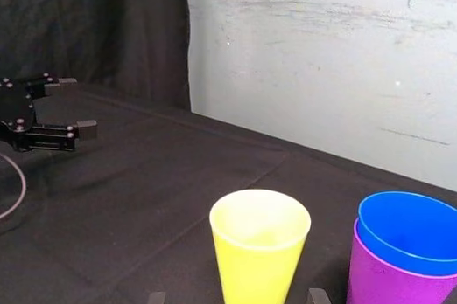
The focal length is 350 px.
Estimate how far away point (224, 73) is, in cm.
86.9
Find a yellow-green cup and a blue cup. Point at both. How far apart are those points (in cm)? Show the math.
Yellow-green cup: at (261, 225), depth ~ 25.4 cm
Blue cup: at (423, 236), depth ~ 22.4 cm
Gap across the image ~ 10.2 cm
Depth gap = 25.4 - 22.4 = 3.0 cm
Straight-line distance = sqrt(gap across the image**2 + depth gap**2) = sqrt(10.2**2 + 3.0**2) = 10.6 cm
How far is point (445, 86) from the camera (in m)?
0.57
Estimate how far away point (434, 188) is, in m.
0.39
